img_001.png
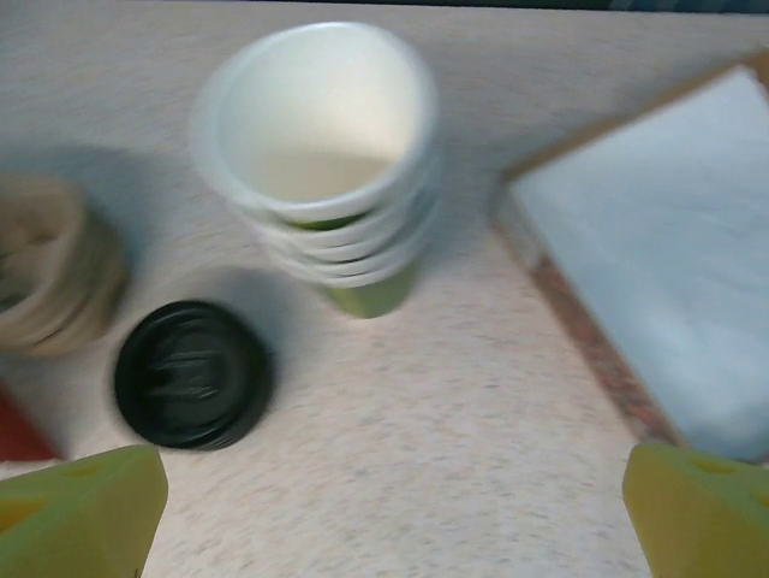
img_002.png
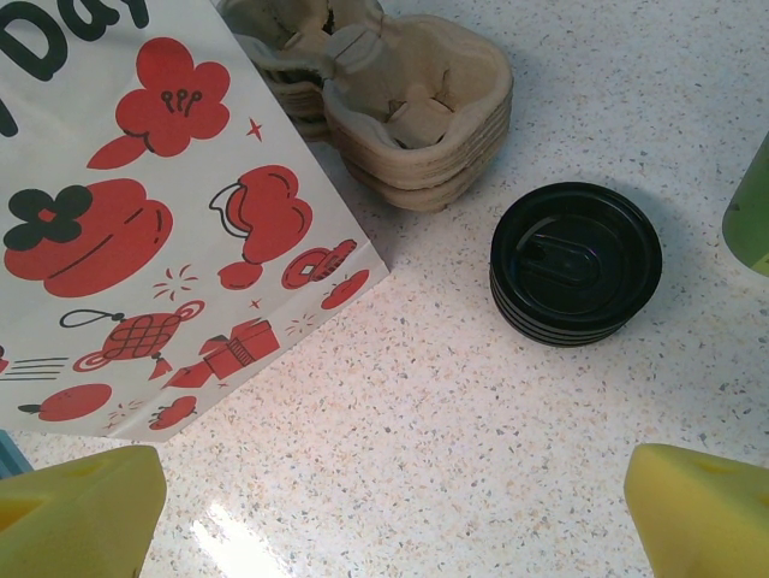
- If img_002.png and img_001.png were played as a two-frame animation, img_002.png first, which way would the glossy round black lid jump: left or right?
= left
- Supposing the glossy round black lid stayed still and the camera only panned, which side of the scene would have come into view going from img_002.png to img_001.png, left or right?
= right
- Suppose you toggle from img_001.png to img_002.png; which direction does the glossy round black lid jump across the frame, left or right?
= right
